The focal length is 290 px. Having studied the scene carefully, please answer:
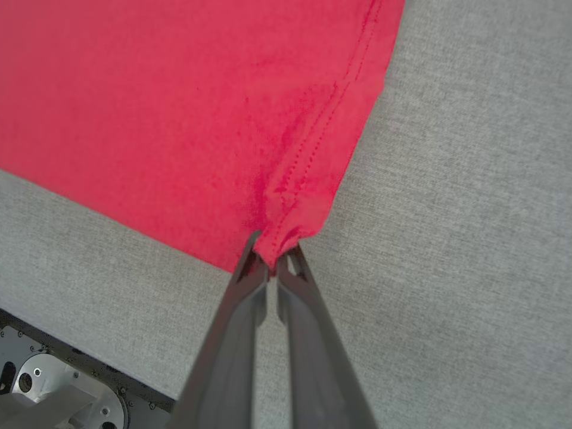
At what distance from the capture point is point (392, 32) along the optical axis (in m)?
0.142

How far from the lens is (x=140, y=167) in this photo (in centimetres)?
14.7

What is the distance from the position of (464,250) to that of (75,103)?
0.211 meters

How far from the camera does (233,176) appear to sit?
14.2 centimetres

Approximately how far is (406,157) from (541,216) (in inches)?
2.61

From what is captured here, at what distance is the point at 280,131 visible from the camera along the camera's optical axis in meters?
0.138

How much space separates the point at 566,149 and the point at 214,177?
0.166 metres

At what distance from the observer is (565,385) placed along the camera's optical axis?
0.135 meters

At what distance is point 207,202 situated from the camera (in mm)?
144

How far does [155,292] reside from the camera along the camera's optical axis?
151 mm

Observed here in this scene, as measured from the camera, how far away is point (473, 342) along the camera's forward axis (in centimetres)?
13.9

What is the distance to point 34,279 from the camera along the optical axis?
6.20 inches

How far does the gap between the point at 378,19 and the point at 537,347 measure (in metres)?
0.167

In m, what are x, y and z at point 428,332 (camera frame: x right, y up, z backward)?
(0.065, -0.055, -0.140)

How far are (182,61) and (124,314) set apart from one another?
13.9 centimetres

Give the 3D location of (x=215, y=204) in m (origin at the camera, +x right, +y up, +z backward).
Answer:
(-0.035, 0.005, -0.143)

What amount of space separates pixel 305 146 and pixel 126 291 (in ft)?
0.398

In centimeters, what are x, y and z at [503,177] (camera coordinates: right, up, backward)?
(10.0, 1.7, -14.2)
